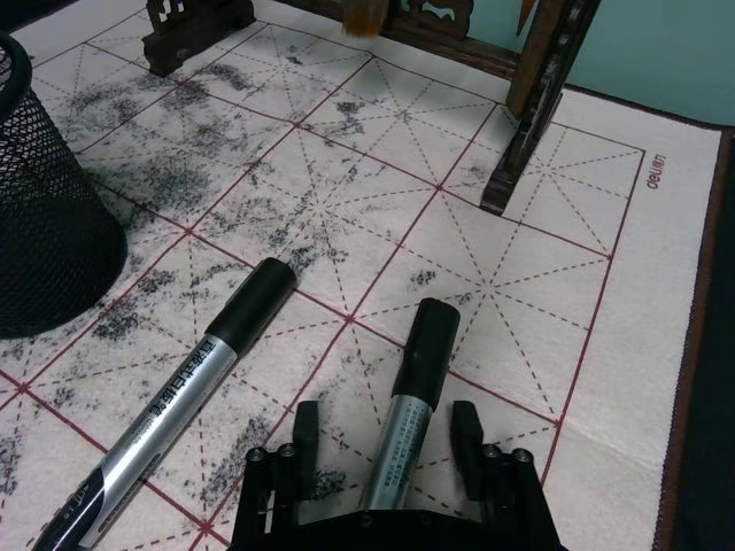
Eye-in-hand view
(1) what is distance of pixel (504, 312) to the camera
A) 78.9 cm
B) 10.9 cm
C) 21.1 cm
D) 40.8 cm
Solution: C
(2) what depth is pixel (145, 71) at
A) 31.5 cm
B) 15.3 cm
Solution: A
(3) depth from camera for pixel (610, 100)
A) 116.3 cm
B) 60.0 cm
C) 16.0 cm
D) 31.0 cm
Solution: D
(4) Pixel (133, 209) from pixel (145, 71), distance?
A) 1.5 cm
B) 3.1 cm
C) 13.4 cm
D) 6.4 cm
Solution: C
